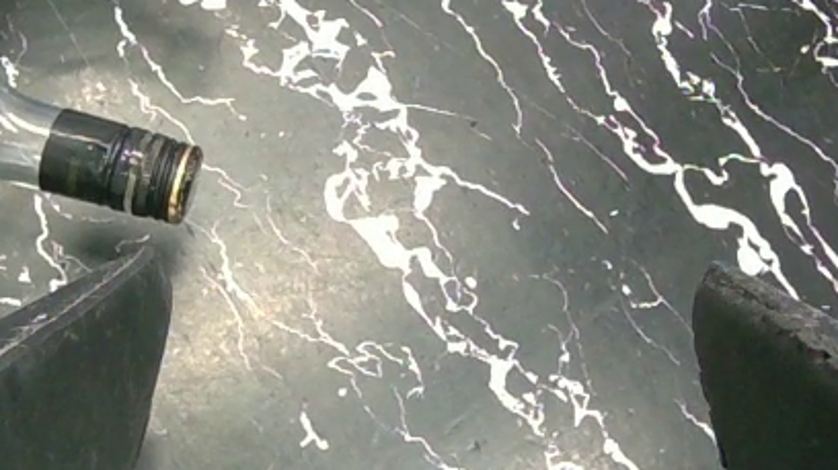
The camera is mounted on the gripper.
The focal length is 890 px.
To hold on to the dark bottle cap at (118, 167) with a single half-width crop, which side should I cut away, right or left?
Answer: Right.
If the image centre were the origin and the x-axis pointed right, would the dark bottle cap at (118, 167)'s x value be positive or negative?
Answer: Negative.
